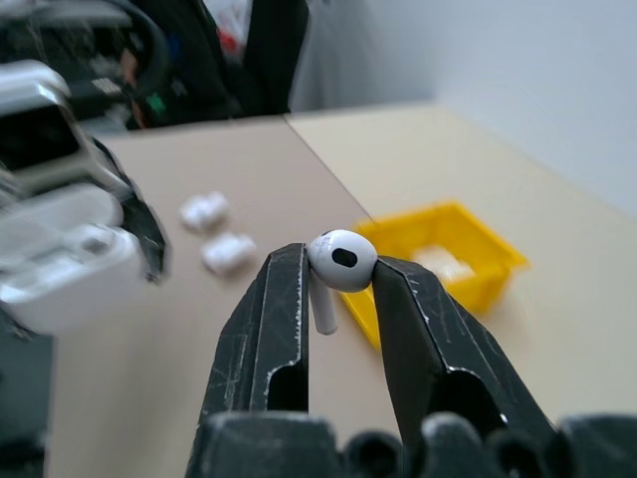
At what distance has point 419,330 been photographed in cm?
6.6

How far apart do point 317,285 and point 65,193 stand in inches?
4.30

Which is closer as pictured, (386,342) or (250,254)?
(386,342)

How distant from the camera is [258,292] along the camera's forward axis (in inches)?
2.80

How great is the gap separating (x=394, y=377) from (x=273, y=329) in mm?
29

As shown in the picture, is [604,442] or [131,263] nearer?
[604,442]

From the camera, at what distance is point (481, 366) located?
60 mm

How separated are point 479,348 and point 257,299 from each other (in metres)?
0.038

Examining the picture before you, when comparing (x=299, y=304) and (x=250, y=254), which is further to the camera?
(x=250, y=254)

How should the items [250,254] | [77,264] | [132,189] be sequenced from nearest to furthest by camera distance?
[77,264] → [132,189] → [250,254]

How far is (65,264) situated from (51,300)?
0.013m

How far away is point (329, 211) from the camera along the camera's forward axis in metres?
0.565

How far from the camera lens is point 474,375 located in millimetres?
59

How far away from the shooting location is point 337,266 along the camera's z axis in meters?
0.095

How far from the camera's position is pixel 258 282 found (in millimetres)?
74

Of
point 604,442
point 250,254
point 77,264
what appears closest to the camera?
point 604,442

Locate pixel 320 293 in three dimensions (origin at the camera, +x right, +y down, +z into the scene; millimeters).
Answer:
(2, 15, 106)

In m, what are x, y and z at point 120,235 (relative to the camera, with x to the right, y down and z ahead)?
(-0.071, -0.001, 0.144)

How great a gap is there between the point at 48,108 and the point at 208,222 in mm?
328

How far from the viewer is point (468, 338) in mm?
64

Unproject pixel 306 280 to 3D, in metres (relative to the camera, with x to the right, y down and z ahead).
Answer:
(-0.001, 0.008, 0.076)

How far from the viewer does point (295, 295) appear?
0.069m

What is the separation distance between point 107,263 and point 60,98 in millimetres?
89
